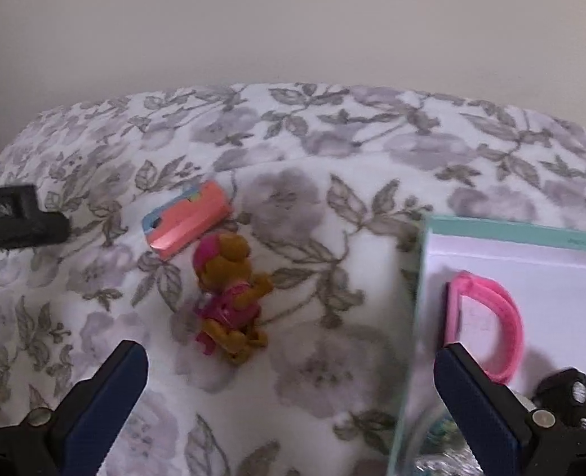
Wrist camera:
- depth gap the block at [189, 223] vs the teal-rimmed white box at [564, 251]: 7.4 centimetres
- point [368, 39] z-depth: 32.7 centimetres
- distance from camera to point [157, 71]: 46.4 centimetres
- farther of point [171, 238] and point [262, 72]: Point [262, 72]
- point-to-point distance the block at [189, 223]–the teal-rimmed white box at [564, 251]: 26.6 centimetres
